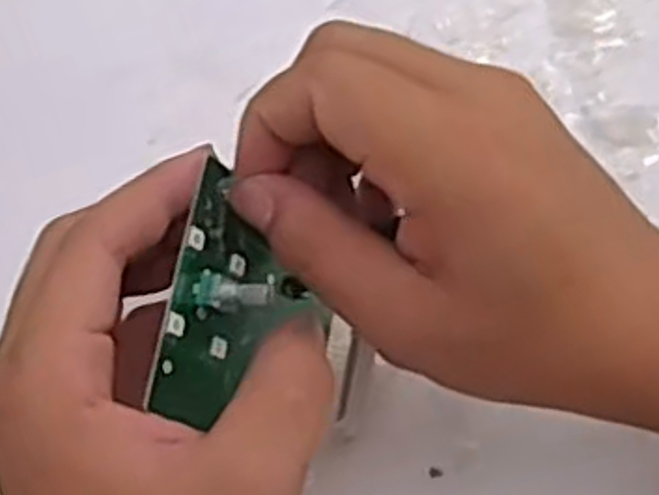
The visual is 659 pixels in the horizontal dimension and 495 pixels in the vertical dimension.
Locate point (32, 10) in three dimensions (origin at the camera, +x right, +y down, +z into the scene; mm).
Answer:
(-124, -99, 432)

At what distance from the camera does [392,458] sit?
1.220 ft

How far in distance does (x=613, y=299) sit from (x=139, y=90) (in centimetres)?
21.9

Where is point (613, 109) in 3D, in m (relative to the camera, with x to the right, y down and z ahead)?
(0.112, -0.055, 0.434)

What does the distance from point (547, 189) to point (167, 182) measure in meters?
0.101

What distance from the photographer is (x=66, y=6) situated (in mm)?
433

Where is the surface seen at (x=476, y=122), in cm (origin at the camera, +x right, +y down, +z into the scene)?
(3.6, -3.1, 26.7)

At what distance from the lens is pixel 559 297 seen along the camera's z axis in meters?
0.276

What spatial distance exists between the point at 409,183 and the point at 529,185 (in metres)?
0.029

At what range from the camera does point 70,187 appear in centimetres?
40.6

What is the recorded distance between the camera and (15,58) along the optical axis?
42.6 centimetres

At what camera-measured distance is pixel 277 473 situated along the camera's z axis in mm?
262

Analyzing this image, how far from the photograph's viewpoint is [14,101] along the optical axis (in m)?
0.419

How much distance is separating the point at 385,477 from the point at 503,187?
143 millimetres

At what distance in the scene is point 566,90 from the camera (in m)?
0.439

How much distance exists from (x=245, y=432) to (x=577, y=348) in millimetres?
90

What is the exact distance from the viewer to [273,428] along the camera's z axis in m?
0.265
